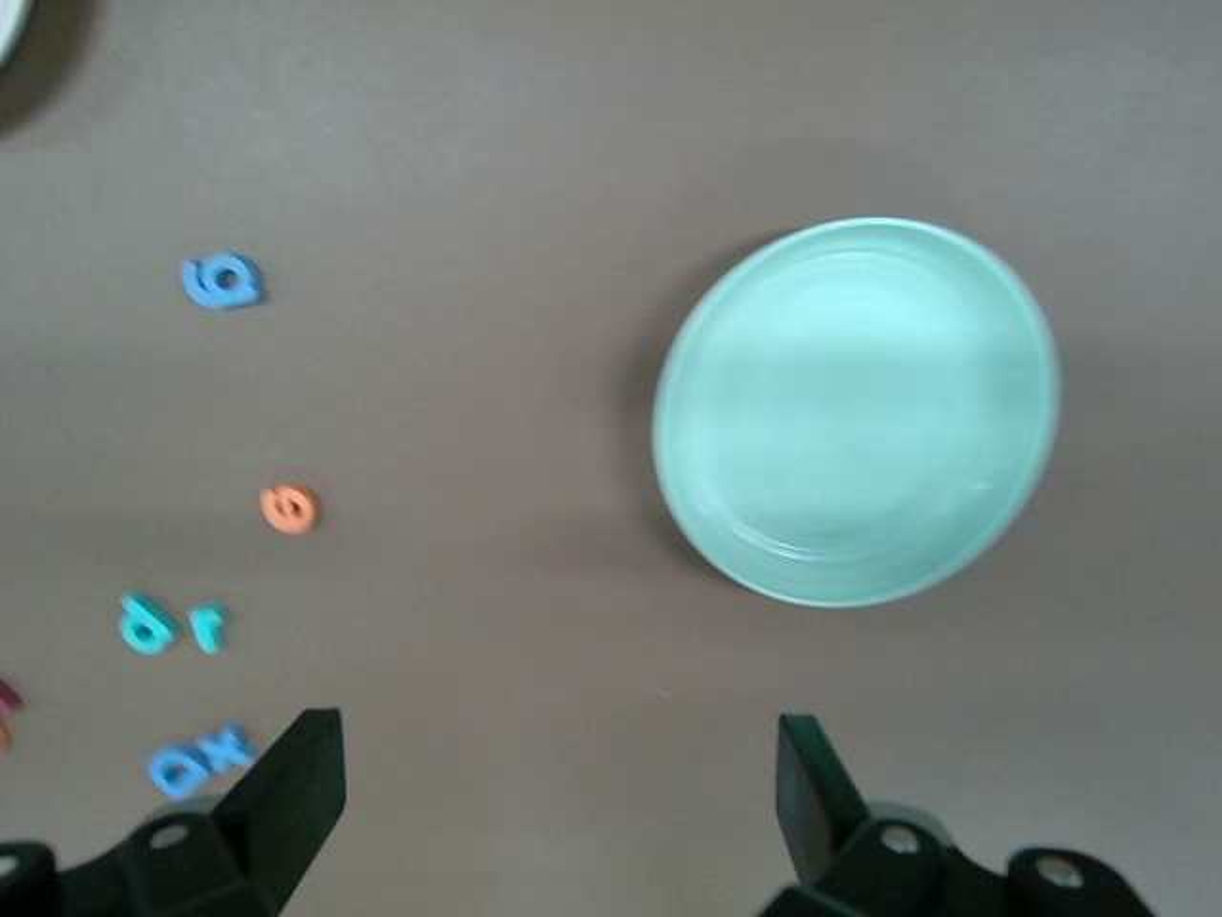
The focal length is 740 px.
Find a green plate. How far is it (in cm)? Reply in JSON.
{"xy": [860, 390], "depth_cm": 38.0}
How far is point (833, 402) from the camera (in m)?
0.381
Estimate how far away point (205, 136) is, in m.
0.342
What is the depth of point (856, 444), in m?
0.388
